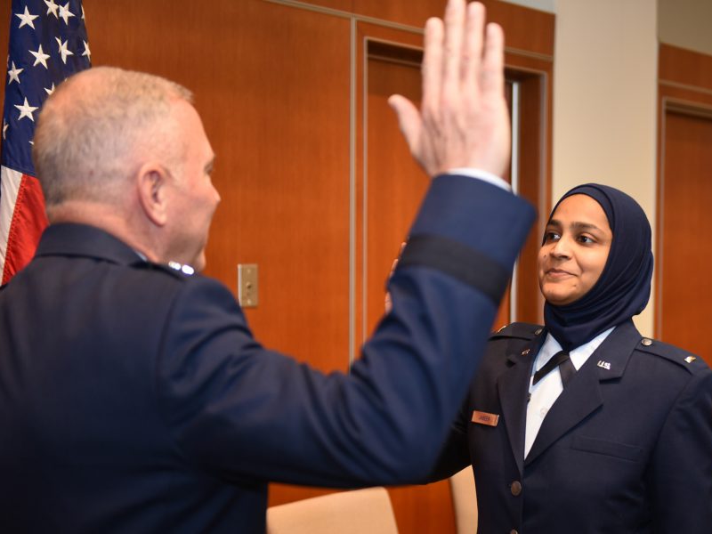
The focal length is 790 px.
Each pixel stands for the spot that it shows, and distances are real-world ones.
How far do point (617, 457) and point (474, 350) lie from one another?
1061mm

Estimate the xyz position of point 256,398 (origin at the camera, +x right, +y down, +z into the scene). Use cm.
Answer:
(-10, 14, 82)

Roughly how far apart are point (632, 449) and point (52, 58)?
74.6 inches

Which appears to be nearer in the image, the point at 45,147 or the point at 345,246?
the point at 45,147

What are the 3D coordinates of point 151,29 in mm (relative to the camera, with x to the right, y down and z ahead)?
(-754, -876, 2929)

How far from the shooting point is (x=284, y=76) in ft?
10.8

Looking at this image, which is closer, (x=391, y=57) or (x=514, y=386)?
(x=514, y=386)

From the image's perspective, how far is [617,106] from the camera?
4.45 metres

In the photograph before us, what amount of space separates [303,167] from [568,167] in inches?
64.3

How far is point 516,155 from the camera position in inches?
167

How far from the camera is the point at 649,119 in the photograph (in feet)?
15.2

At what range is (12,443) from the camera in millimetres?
915

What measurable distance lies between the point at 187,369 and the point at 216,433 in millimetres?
74

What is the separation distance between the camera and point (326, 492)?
11.3ft

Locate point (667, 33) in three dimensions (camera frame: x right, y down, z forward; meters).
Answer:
(1.89, -1.42, 4.75)

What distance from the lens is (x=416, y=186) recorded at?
3886 mm

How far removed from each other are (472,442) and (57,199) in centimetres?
126

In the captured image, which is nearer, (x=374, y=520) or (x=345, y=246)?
(x=374, y=520)

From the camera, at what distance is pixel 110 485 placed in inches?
35.2

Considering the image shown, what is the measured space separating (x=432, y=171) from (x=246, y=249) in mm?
2358

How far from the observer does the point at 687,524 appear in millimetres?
1694

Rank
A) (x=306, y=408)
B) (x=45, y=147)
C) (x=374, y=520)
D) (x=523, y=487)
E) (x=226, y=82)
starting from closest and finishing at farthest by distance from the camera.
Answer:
1. (x=306, y=408)
2. (x=45, y=147)
3. (x=523, y=487)
4. (x=374, y=520)
5. (x=226, y=82)

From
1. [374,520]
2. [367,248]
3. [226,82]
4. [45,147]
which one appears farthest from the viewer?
[367,248]
